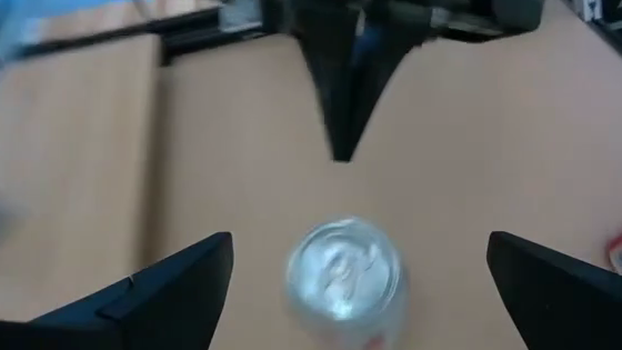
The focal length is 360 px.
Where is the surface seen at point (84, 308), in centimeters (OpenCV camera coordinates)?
(-3.9, 2.3, 6.3)

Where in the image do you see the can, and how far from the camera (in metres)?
[341, 273], 0.216 metres

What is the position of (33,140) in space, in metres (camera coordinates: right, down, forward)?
(-0.264, -0.033, 0.353)

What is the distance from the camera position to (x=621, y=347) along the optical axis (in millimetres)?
60

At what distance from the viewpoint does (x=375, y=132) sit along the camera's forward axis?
38.5 centimetres

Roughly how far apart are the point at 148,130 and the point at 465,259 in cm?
31.5

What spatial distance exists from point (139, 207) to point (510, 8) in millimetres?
295

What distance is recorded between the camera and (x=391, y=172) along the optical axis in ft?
1.155

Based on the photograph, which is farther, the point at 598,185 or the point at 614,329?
the point at 598,185

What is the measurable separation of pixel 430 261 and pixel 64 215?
0.306 metres

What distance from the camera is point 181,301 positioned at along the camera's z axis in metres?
0.077

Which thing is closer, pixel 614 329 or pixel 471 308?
pixel 614 329

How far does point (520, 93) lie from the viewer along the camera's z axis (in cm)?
39.0

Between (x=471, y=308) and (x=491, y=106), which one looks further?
(x=491, y=106)

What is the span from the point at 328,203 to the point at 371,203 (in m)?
0.041

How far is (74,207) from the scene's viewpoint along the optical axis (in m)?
0.304

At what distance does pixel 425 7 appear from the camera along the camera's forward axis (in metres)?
0.165

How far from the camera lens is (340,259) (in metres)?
0.221
